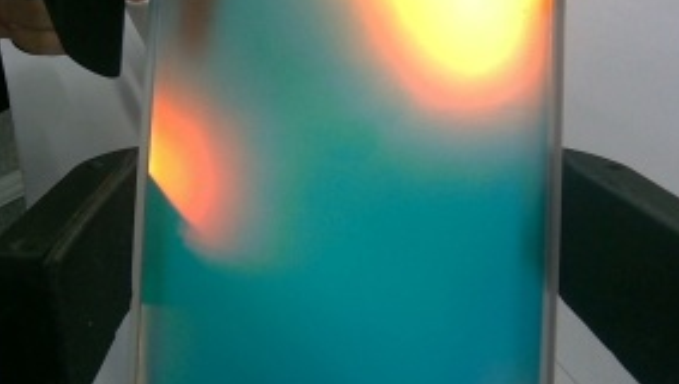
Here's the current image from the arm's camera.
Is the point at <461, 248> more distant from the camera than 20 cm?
no

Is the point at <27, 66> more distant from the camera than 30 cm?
yes

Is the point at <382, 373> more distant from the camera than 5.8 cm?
yes

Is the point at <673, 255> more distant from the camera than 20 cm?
no

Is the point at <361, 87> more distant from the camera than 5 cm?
yes

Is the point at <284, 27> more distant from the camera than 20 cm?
no

